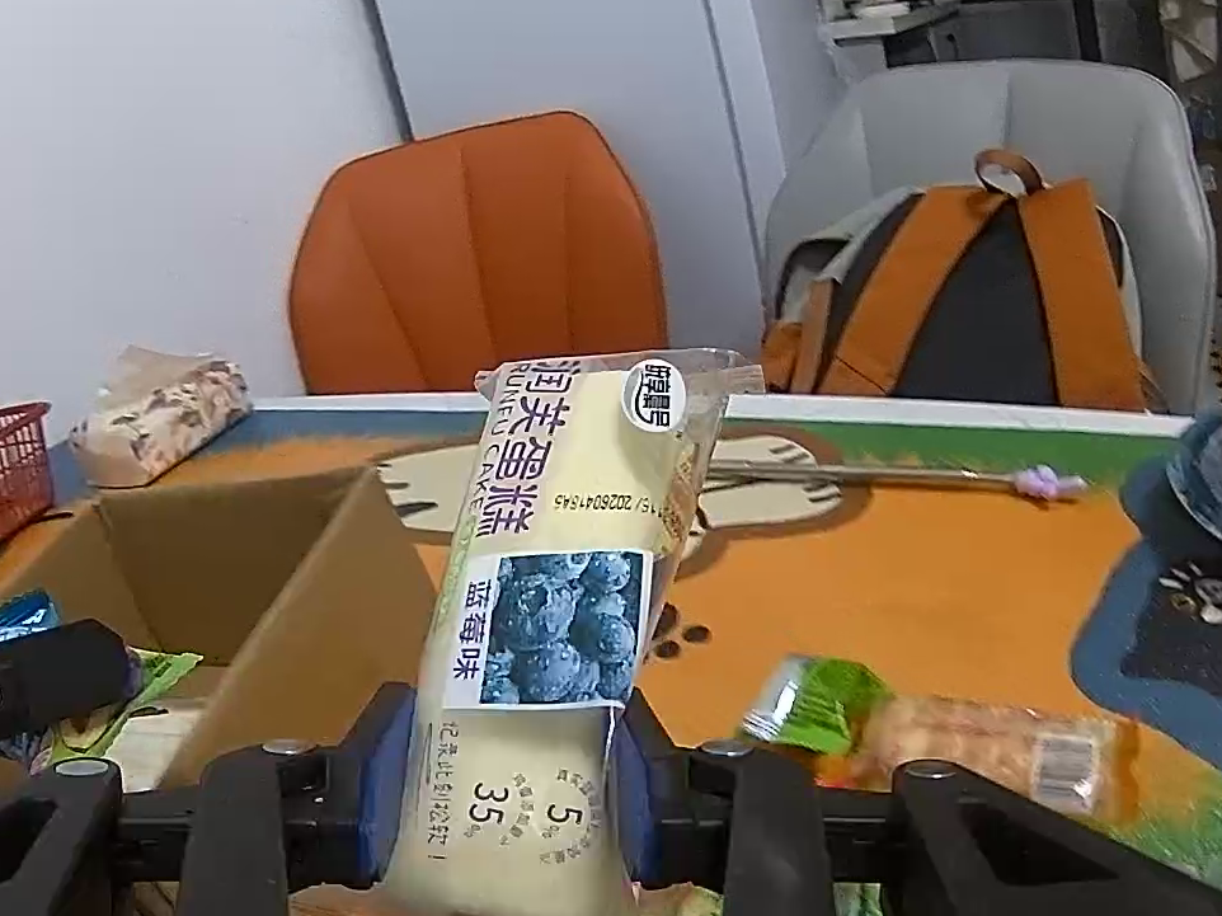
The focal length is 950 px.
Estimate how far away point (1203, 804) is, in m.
0.232
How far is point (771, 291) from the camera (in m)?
0.914
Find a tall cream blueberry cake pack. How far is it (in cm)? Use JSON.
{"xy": [563, 581], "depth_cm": 14.0}
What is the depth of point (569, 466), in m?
0.152
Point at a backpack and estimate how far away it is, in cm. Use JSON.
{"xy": [976, 289], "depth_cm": 70.8}
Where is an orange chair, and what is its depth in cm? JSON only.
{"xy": [480, 263], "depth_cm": 120.4}
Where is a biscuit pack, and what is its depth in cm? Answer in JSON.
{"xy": [982, 740], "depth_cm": 26.4}
